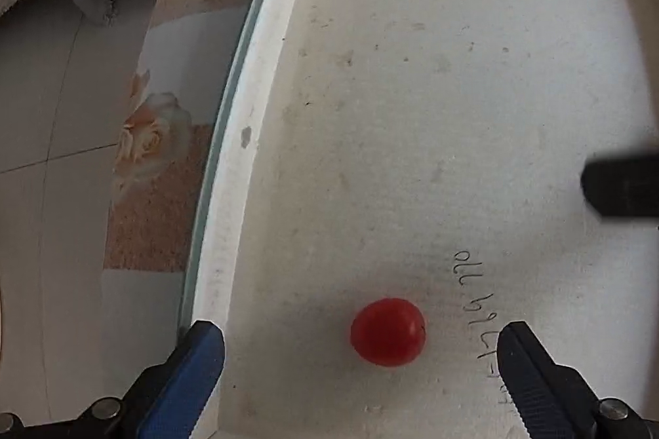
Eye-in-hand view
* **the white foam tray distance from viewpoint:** 14.4 centimeters
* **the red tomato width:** 2.5 centimeters
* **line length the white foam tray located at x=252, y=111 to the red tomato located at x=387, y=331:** 9.3 centimeters
